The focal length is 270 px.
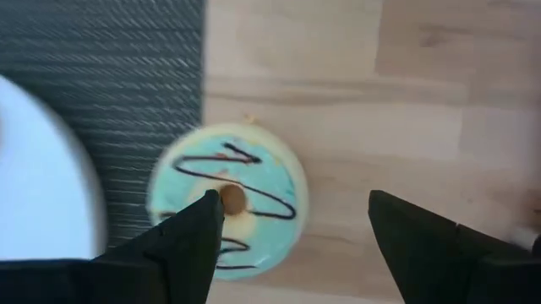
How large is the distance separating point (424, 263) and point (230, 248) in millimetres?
91

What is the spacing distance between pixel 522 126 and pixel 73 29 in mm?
264

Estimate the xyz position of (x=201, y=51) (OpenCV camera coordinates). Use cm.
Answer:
(-4.1, -6.1, 16.0)

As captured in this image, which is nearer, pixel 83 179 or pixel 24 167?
pixel 83 179

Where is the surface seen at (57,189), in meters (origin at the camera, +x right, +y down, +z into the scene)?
(-0.130, 0.020, 0.166)

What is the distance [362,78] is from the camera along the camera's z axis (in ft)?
0.509

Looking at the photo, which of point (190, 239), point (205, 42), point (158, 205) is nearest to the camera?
point (190, 239)

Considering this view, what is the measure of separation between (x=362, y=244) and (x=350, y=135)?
65 millimetres

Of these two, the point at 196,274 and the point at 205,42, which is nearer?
the point at 196,274

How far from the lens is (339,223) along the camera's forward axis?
163 millimetres

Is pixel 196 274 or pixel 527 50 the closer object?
pixel 196 274

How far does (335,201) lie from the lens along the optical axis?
0.531 ft

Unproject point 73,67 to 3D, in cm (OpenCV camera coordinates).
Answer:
(-11.9, -5.4, 16.5)

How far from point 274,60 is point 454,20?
101 millimetres

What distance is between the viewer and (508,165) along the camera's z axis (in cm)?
15.4

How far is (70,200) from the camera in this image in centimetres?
16.7

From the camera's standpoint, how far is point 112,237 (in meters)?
0.173

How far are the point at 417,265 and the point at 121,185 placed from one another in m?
0.164

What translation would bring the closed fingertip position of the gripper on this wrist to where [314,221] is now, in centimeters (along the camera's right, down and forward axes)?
(1.5, 2.0, 5.5)

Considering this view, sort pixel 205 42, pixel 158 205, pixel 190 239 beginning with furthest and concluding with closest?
pixel 205 42
pixel 158 205
pixel 190 239

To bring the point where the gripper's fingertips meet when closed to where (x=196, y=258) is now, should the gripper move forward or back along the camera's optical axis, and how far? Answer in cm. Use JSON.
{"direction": "back", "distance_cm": 3.2}

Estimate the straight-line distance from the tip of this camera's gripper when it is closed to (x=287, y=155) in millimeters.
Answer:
35

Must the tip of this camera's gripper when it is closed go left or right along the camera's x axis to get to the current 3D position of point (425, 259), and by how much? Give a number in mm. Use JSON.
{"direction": "right", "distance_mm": 31}

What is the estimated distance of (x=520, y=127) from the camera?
15.2cm

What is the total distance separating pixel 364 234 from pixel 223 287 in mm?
92

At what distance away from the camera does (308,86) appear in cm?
15.8

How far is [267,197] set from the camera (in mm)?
135
